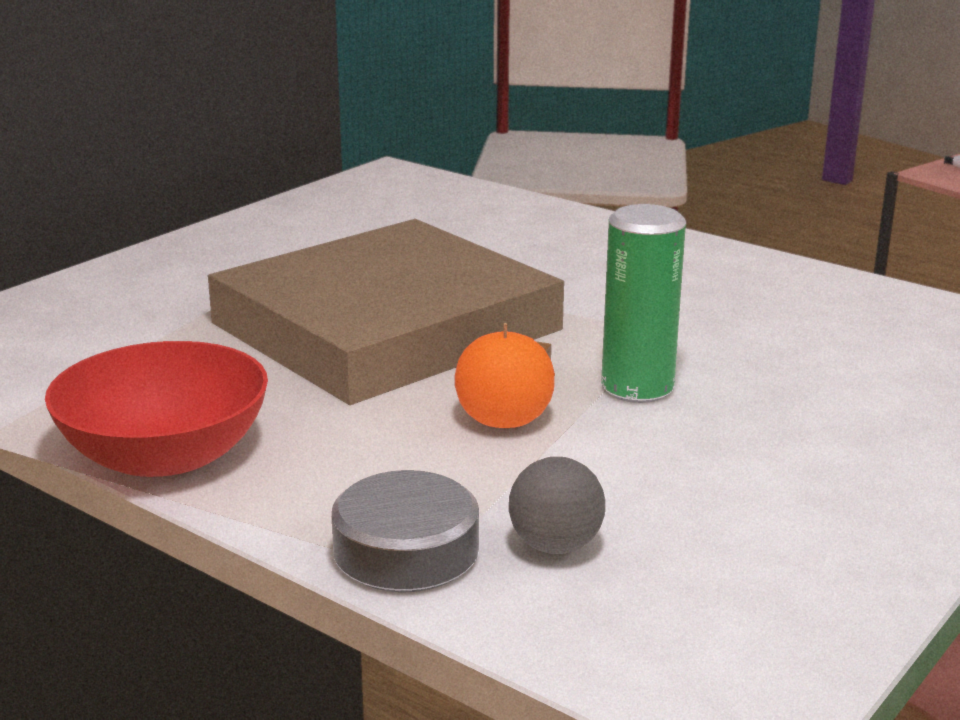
Is the ball near (557, 505) further away from the camera than the bowl near (158, 405)? True or false?
false

How far into the scene is the can near (405, 530), counting from the camera (centimeters)?
approx. 77.6 cm

Which one is more distant from the lens: pixel (382, 55) or pixel (934, 612)?
pixel (382, 55)

What is the range offset of pixel (604, 465) behind pixel (451, 582) (centimeters)?
approx. 12.3 cm

How far is the bowl near (158, 405) from pixel (604, 465) (centimeters)?
approx. 31.0 cm

